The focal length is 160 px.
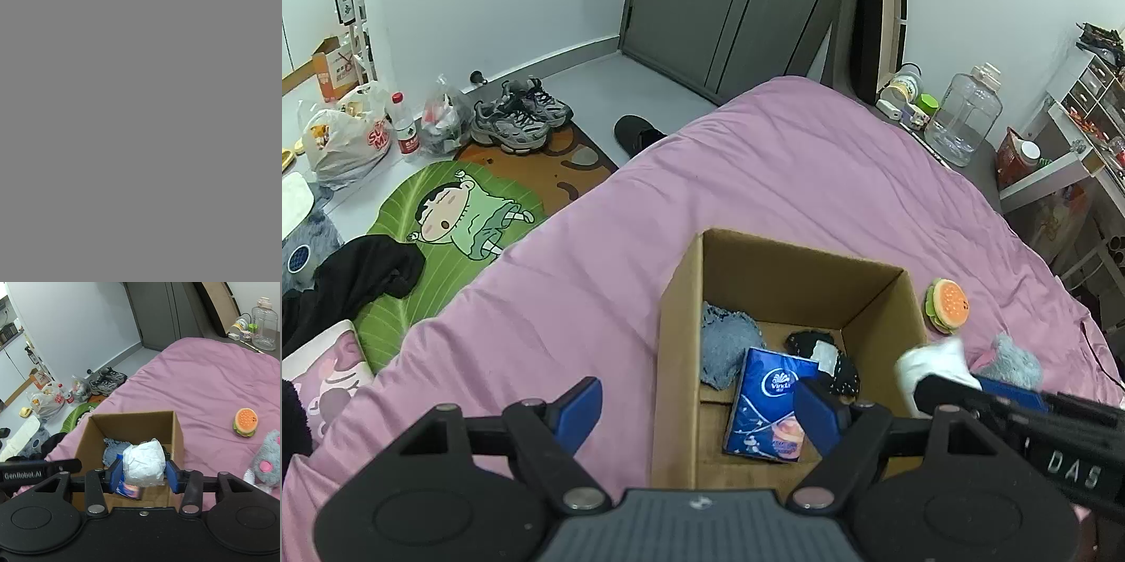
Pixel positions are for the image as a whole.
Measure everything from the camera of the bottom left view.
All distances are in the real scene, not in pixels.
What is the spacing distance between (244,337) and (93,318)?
114.4cm

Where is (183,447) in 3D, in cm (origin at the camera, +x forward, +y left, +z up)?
(26.0, -7.2, -4.3)

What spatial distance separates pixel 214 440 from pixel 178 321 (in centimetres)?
115.2

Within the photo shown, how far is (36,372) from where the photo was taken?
4.614 ft

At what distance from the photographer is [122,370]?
4.575 feet

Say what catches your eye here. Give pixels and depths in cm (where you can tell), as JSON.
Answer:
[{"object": "large clear water jug", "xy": [263, 322]}, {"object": "open cardboard box", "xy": [179, 432]}, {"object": "burger plush", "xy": [245, 421], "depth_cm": 26.2}]

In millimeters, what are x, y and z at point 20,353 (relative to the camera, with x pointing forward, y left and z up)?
(1620, 1674, 960)

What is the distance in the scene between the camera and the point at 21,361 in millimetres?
1695

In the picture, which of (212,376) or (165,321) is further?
(165,321)

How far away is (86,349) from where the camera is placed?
47.94 inches

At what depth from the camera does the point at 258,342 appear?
463 millimetres

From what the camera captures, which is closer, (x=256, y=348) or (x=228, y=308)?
(x=256, y=348)

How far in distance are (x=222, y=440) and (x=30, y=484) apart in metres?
0.30

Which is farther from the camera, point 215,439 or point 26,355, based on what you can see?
point 26,355

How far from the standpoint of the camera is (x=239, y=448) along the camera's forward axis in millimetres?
253

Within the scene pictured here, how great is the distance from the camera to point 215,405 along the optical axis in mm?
333

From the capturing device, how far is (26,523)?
38 millimetres

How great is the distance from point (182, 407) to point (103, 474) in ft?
0.95
